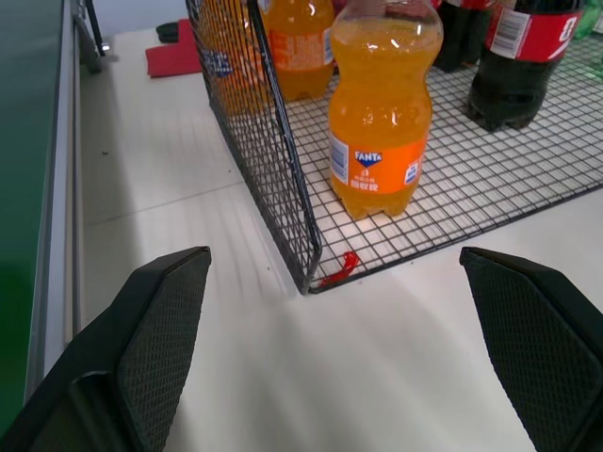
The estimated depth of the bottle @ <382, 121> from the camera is 21 cm.
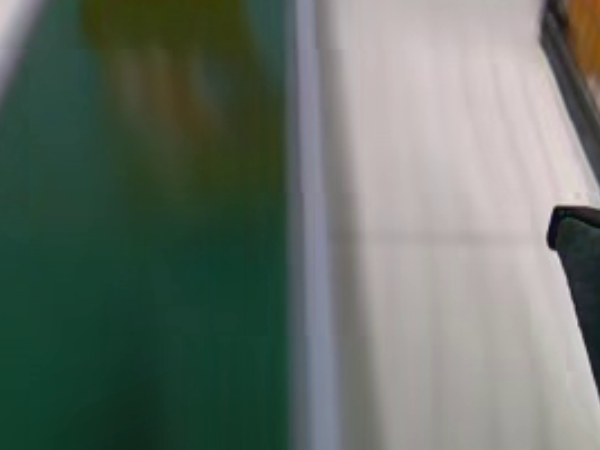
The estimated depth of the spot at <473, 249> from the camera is 30 cm.
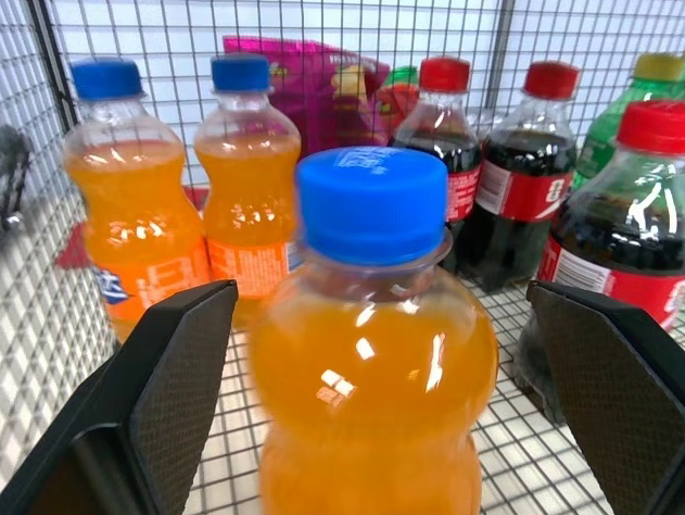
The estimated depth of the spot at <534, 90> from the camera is 27 cm.
